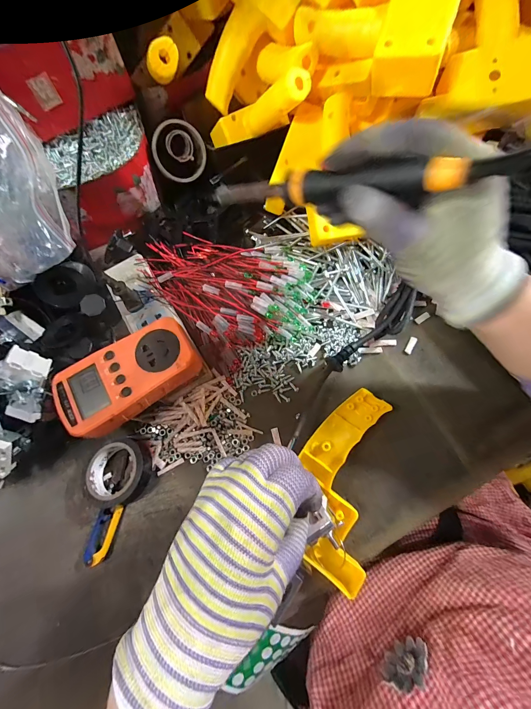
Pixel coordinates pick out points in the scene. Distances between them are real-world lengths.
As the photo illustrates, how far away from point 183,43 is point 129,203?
0.705 ft

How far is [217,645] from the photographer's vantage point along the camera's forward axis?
0.469 ft

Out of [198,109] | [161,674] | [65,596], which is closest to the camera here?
[161,674]

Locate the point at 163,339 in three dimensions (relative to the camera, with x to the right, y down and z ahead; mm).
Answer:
(-95, -14, 264)

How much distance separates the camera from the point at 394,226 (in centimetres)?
17.3

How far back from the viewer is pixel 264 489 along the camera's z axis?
0.170m

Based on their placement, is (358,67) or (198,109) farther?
(198,109)

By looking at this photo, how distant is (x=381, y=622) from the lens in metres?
0.249

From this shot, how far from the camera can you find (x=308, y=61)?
302mm

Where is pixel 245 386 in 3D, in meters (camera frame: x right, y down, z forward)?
(-0.023, 0.036, 0.312)

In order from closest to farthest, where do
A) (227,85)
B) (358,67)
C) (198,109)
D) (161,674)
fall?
(161,674) < (358,67) < (227,85) < (198,109)

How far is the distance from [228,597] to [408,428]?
0.749 feet

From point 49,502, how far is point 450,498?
1.285 ft

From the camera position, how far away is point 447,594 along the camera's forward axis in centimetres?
22.5

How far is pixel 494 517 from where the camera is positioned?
0.368m

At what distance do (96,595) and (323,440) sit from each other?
0.258 meters

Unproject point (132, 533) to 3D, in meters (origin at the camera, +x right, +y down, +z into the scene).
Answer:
(-0.129, 0.174, 0.274)

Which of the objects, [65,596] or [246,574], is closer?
[246,574]

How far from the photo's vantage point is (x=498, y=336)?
0.218 meters

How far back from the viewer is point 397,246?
180 millimetres

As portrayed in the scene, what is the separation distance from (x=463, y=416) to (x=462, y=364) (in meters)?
0.056

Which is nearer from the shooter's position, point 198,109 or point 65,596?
point 65,596

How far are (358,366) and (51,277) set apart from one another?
35.5 cm
